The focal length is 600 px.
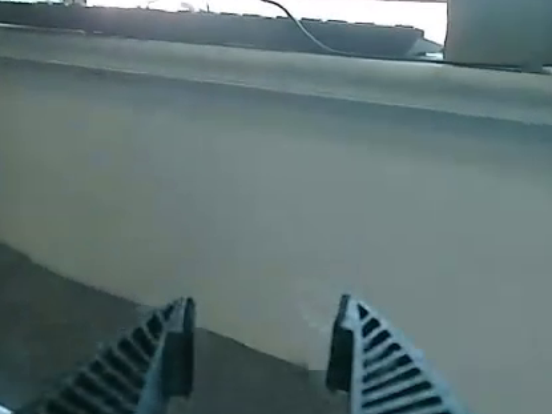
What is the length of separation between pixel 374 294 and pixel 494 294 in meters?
0.085

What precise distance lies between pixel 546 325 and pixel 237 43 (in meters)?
0.293

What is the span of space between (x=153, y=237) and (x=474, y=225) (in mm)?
287

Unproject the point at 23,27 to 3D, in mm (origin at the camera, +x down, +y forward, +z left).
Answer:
(-172, 562, 242)

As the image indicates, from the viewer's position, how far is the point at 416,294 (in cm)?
44.9

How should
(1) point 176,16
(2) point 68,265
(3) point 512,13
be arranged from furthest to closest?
(2) point 68,265, (1) point 176,16, (3) point 512,13

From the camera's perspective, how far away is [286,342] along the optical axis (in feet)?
1.681

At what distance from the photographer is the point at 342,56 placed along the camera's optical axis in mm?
411

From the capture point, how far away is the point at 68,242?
619mm

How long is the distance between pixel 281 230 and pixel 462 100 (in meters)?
0.178

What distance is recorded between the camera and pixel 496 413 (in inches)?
17.46

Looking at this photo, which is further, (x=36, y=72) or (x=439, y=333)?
(x=36, y=72)

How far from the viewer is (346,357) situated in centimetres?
11.3

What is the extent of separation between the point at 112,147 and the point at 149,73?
0.310 ft

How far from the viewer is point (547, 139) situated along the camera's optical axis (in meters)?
0.386

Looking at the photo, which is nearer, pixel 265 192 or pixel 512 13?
pixel 512 13

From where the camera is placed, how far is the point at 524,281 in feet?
1.359

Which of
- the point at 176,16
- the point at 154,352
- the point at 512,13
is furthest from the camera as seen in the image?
the point at 176,16

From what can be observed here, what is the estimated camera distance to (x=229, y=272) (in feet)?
1.722

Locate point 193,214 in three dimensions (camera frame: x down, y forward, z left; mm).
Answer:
(7, 530, 73)

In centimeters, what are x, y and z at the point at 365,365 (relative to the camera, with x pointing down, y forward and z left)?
(2.7, 10.4, -1.5)

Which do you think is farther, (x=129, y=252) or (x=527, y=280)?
(x=129, y=252)

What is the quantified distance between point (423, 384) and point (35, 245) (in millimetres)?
624
